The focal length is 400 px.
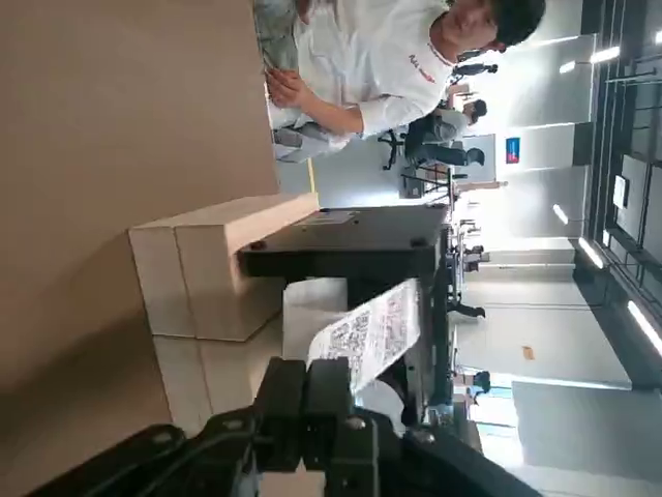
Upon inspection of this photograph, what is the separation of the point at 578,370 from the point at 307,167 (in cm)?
477.1

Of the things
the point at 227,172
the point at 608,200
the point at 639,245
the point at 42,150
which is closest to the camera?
the point at 42,150

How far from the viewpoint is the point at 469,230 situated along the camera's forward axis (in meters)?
6.39

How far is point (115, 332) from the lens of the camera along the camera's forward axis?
12.74 inches

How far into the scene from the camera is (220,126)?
46.2 cm

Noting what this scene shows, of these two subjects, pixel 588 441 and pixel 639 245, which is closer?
pixel 588 441

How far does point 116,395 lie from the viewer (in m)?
0.32

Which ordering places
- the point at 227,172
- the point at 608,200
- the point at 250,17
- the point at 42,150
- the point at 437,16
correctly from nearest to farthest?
the point at 42,150, the point at 227,172, the point at 250,17, the point at 437,16, the point at 608,200

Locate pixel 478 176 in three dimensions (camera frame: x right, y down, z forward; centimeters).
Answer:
(222.0, -117.3, 614.6)

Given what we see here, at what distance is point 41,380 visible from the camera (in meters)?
0.27

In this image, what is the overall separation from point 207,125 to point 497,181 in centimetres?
616.2

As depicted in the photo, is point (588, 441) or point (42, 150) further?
point (588, 441)

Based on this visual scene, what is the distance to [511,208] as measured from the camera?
242.09 inches

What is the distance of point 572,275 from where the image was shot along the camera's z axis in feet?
20.12

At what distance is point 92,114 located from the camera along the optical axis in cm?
30.7

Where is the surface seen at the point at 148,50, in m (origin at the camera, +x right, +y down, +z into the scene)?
(-0.169, -0.184, 0.361)

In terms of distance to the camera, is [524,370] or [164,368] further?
[524,370]

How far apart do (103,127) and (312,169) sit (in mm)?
2408

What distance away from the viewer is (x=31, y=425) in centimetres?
26.2

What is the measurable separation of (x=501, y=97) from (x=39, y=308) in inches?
259.35

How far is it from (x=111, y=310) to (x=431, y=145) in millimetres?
4643

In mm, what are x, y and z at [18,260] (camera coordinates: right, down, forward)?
(-204, 5, 256)

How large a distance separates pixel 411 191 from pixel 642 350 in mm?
3628
